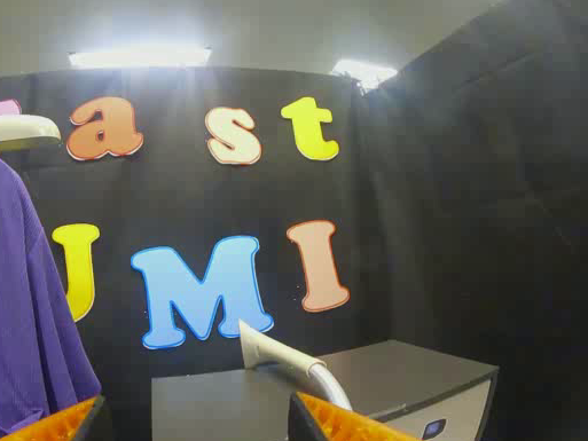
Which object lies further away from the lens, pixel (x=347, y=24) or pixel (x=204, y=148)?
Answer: Pixel (x=347, y=24).
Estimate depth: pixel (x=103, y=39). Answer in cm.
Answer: About 279.6 cm.
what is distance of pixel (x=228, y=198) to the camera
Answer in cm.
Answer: About 105.1 cm.
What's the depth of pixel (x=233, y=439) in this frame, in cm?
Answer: About 36.0 cm.
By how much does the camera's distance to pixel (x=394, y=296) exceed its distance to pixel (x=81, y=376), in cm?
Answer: About 76.3 cm.
